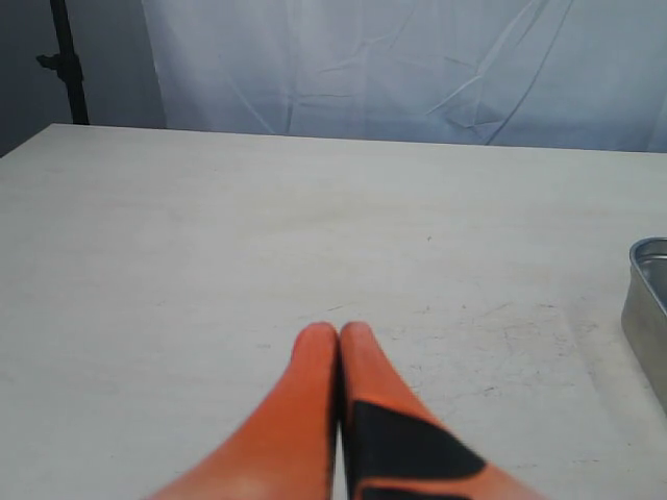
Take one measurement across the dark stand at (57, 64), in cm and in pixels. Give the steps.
Real size: about 4.7 cm
Opposite edges: (45, 68), (78, 60)
Size in pixels = sqrt((78 - 45)^2 + (68 - 60)^2) = 34 px
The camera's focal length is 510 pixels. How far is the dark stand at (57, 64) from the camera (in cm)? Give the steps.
Distance = focal length * real size / size in pixels = 510 * 4.7 / 34 = 70.5 cm
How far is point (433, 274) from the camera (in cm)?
43.8
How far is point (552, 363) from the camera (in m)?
0.36
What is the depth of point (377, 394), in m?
0.09
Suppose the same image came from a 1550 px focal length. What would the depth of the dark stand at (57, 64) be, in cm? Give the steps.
Distance = focal length * real size / size in pixels = 1550 * 4.7 / 34 = 214.3 cm
